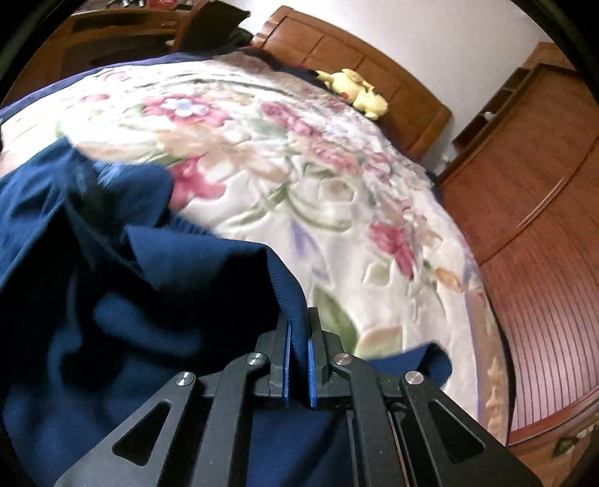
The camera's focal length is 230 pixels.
1. Answer this for the image: the spot at column 146, row 185 closer to the camera than the blue garment @ column 131, row 299?
No.
2. Answer this for the image: the spot at column 168, row 114 closer to the camera than the spot at column 415, row 163?
Yes.
3. Answer this for the image: the spot at column 392, row 325 closer to the camera than the spot at column 189, row 211?
No.
4. Answer this for the image: the spot at column 336, row 96 closer to the camera than the spot at column 145, row 334?
No.
